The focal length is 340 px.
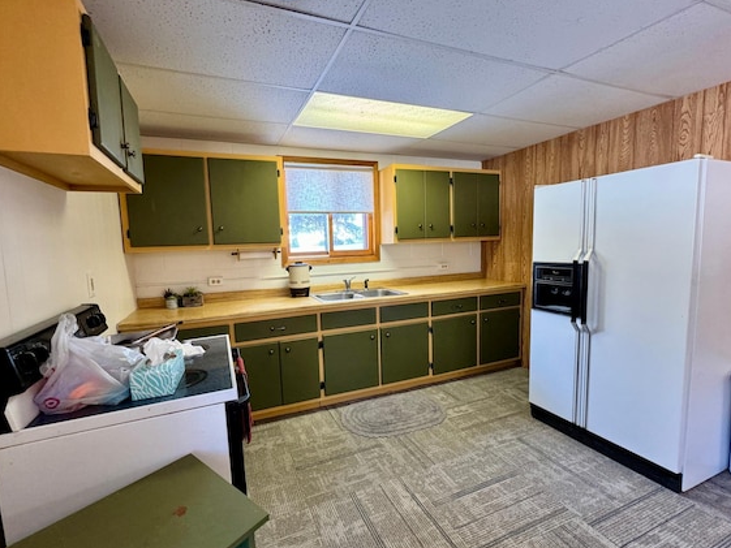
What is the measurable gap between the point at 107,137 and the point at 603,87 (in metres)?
2.69

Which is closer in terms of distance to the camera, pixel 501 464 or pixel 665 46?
pixel 665 46

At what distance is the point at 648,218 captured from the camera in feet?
6.48

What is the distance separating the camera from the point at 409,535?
1601mm

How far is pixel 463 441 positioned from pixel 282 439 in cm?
127

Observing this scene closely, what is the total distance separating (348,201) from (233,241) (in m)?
1.26

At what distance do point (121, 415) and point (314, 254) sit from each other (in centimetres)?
246

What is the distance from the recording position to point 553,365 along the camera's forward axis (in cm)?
254

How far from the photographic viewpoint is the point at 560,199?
2.42 metres

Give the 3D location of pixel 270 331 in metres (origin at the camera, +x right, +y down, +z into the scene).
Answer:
(-0.74, 0.44, 2.56)

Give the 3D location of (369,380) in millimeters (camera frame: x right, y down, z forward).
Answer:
(22, 942, 2973)

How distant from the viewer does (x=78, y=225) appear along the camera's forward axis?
165cm

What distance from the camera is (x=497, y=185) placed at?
3.79 metres

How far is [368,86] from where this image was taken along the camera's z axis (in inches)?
80.5

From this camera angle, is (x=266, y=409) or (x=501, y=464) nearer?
(x=501, y=464)

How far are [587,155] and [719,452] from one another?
88.3 inches

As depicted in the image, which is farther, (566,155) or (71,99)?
(566,155)

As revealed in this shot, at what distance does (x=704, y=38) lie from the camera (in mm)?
1696

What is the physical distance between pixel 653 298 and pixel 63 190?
3.07 meters

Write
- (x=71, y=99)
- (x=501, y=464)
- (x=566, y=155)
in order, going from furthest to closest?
(x=566, y=155)
(x=501, y=464)
(x=71, y=99)

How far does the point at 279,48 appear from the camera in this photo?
1.59 m

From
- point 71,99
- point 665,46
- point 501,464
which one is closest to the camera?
point 71,99

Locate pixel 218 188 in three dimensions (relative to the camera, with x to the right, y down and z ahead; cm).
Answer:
(-119, -69, 264)
